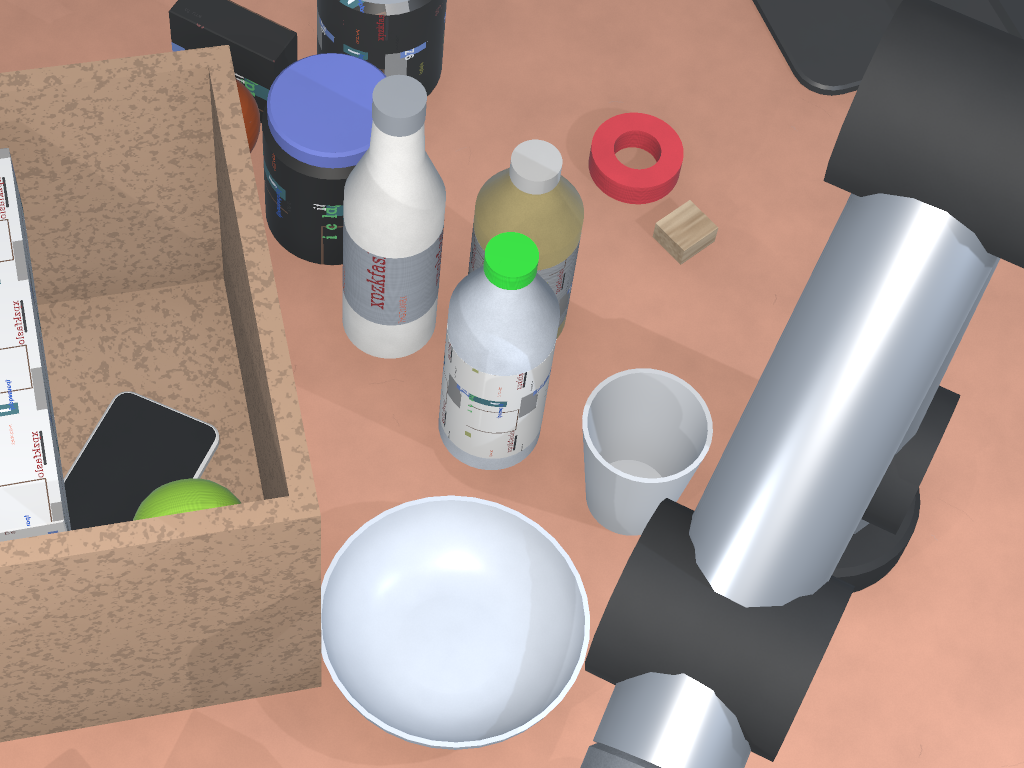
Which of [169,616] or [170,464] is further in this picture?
[170,464]

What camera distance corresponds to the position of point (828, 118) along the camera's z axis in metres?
1.518

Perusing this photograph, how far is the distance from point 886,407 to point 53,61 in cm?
75.9

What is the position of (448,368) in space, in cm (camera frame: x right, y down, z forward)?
(-3.7, -0.9, 129.3)

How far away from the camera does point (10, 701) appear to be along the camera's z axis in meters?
1.203

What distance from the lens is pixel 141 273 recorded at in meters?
1.387

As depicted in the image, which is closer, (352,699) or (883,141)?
(883,141)

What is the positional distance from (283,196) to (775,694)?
0.542 m

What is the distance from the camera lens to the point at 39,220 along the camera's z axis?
1.316 m

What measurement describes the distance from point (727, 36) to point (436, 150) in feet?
0.757

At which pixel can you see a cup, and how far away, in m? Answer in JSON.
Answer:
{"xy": [642, 444], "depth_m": 1.352}

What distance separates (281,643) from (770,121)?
535mm

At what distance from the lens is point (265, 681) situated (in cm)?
125.6

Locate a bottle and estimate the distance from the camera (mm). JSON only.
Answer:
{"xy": [498, 357], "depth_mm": 1244}

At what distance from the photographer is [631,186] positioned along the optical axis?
145.3 centimetres

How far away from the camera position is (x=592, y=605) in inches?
51.93

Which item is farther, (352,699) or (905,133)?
(352,699)

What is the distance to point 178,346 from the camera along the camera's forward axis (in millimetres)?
1385

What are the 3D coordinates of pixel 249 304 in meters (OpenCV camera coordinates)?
(-0.141, -0.043, 1.182)
